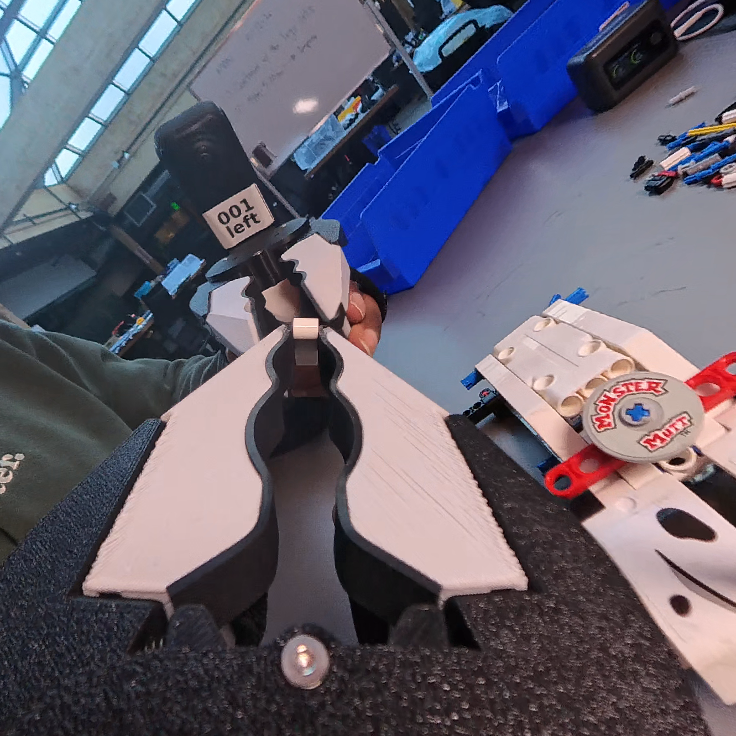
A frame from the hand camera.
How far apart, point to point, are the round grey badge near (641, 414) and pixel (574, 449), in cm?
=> 2.1 cm
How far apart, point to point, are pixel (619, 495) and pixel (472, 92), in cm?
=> 57.2 cm
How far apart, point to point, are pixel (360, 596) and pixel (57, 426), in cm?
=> 33.3 cm
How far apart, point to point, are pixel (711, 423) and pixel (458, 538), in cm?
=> 8.1 cm
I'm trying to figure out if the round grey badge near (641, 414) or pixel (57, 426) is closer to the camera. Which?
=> The round grey badge near (641, 414)
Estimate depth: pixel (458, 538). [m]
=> 0.073 m
